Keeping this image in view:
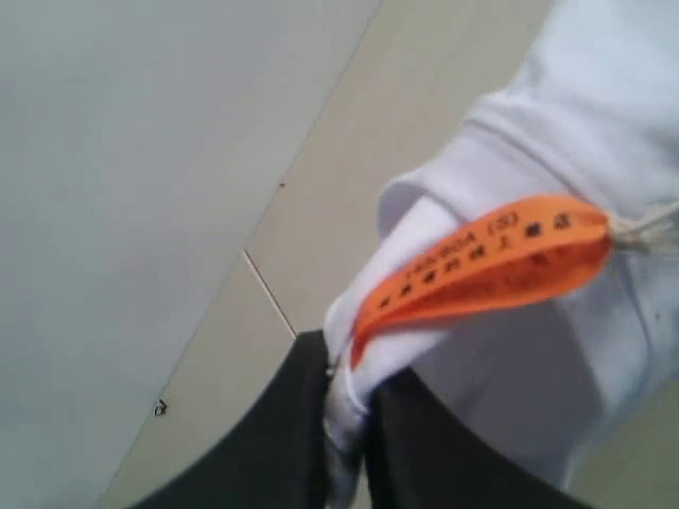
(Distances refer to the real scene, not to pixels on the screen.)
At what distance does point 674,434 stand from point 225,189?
1.743 ft

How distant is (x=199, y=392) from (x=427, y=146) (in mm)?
556

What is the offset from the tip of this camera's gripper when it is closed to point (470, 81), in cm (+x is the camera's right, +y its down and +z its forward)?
(13.1, -18.2, 40.6)

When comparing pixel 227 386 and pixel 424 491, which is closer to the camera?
pixel 424 491

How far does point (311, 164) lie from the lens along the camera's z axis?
0.70 m

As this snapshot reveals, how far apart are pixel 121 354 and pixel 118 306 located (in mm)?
110

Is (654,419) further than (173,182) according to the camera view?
No

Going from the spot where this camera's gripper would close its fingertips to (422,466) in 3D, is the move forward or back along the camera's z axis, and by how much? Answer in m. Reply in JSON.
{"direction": "back", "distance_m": 0.053}

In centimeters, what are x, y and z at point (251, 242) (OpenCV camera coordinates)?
(-12.9, 1.7, 78.3)

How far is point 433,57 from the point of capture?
22.10 inches

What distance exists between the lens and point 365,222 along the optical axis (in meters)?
0.61

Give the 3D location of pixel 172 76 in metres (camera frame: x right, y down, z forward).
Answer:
(-0.174, -0.162, 0.553)

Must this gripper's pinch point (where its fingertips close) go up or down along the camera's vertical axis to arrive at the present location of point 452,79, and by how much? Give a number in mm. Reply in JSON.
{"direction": "up", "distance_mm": 189}

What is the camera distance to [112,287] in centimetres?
69.4

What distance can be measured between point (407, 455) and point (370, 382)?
0.073ft

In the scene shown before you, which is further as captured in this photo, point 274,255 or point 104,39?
point 274,255

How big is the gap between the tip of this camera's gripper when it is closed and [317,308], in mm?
549

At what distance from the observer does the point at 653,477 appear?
1.256 ft

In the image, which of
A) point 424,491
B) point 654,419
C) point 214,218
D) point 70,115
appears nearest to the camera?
point 424,491

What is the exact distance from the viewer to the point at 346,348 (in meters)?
0.10

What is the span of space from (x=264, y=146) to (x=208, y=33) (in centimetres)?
16.3

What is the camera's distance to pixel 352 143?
2.107ft

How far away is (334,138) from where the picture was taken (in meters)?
0.67

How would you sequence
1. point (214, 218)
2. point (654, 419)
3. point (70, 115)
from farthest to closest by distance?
point (214, 218), point (70, 115), point (654, 419)

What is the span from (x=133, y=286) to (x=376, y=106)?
1.325 ft

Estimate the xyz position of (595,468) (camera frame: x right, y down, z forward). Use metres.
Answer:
(0.201, 0.185, 0.412)

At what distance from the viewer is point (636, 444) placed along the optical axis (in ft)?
1.29
